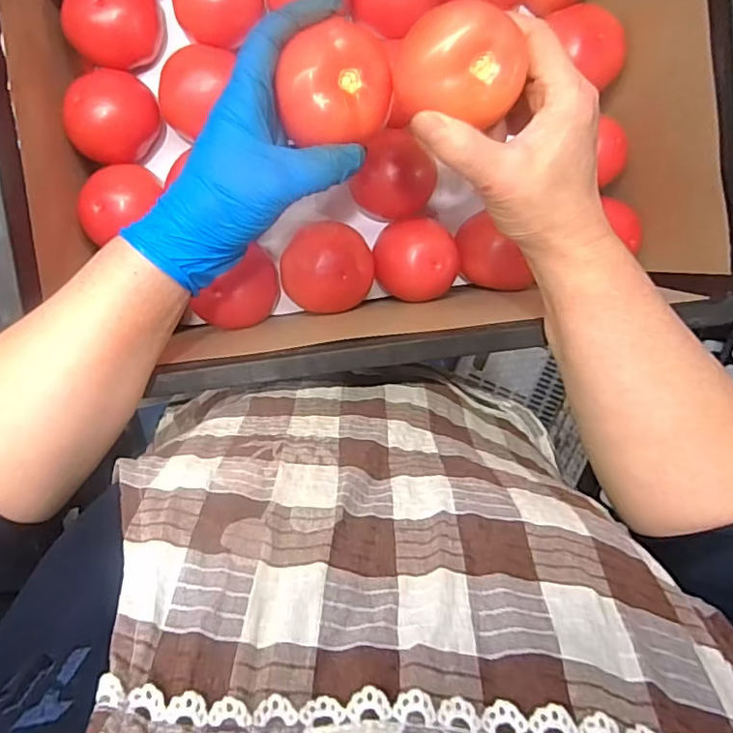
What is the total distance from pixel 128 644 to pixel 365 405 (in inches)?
7.88

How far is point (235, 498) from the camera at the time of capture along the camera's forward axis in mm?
256

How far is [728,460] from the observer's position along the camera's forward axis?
0.326 meters

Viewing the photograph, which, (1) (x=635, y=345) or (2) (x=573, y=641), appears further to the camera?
(1) (x=635, y=345)

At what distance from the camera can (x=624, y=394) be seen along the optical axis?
330 mm

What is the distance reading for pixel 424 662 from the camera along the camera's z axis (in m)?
0.213

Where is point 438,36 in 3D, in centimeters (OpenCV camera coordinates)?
(3.6, -16.4, 26.1)

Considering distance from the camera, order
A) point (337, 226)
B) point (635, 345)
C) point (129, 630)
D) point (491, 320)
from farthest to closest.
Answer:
point (337, 226) > point (491, 320) > point (635, 345) > point (129, 630)

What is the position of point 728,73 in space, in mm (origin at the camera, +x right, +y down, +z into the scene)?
(230, -189, 360)

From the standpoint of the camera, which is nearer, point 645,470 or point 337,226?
point 645,470

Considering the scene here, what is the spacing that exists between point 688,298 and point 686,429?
4.73 inches

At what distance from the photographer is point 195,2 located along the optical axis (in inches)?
14.55

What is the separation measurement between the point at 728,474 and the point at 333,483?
208mm

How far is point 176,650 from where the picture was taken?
20.5cm

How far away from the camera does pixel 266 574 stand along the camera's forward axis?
0.230m

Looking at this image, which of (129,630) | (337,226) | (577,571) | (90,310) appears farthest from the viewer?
(337,226)

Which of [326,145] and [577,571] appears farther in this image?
[326,145]

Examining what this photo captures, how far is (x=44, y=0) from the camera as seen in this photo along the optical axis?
0.366m

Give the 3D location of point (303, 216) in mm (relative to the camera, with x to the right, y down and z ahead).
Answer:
(-55, -128, 456)

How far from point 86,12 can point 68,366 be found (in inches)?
10.96

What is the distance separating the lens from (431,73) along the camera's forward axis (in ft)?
0.867

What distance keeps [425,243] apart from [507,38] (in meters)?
0.191

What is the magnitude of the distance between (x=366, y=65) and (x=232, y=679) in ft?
0.940
